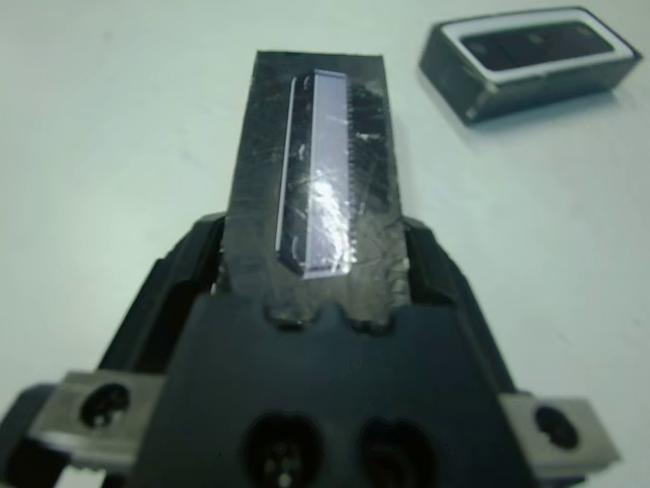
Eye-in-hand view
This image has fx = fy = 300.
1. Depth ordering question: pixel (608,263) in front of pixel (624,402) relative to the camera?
Nope.
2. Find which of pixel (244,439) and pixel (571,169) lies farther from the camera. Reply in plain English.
Pixel (571,169) is further.
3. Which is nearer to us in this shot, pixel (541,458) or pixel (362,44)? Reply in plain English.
It's pixel (541,458).
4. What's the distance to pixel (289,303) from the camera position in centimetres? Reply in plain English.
It's 7.7 centimeters away.
